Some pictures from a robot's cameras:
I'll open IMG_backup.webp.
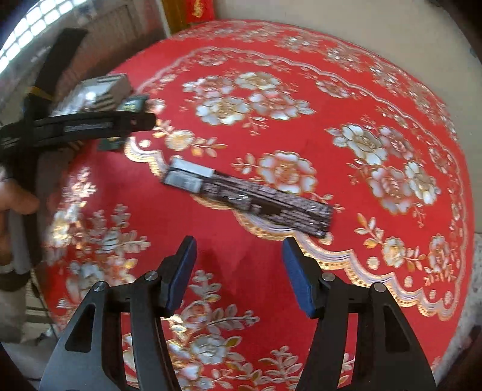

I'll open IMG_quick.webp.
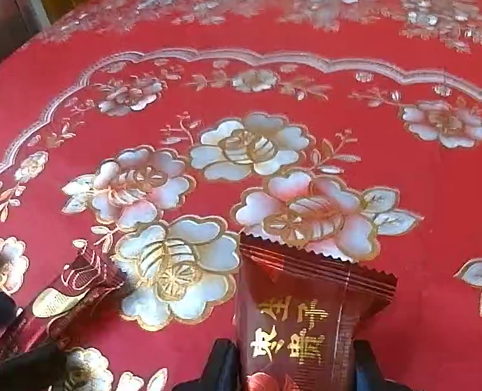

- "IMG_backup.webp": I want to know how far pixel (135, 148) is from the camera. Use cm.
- ~18.0 centimeters.
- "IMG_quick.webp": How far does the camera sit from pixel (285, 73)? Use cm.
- ~24.3 centimeters.
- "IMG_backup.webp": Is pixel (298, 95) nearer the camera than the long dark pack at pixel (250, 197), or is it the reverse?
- The long dark pack at pixel (250, 197).
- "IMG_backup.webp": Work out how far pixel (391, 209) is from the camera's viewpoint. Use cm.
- ~13.0 centimeters.
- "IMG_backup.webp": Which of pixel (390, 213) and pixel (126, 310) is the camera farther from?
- Pixel (390, 213).
